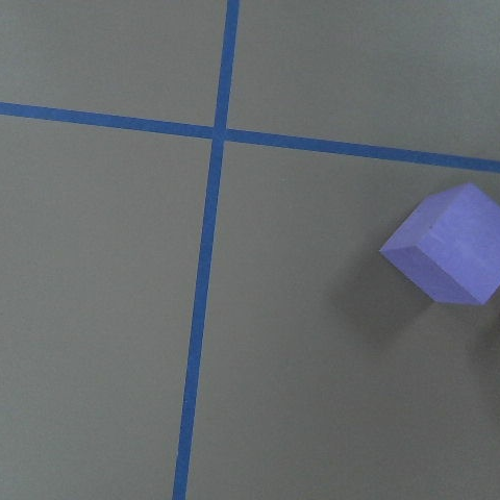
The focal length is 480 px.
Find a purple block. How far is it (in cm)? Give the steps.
Location: (455, 245)
Edges: (421, 289), (495, 202)
Size in the image = sqrt((495 - 421)^2 + (289 - 202)^2) = 114 px
Actual size ≈ 8.0 cm
Distance from the camera = focal length * actual size / size in the image = 480 * 8.0 / 114 = 33.7 cm
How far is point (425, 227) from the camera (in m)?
0.33
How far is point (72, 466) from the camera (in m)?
0.37
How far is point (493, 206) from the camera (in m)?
0.33
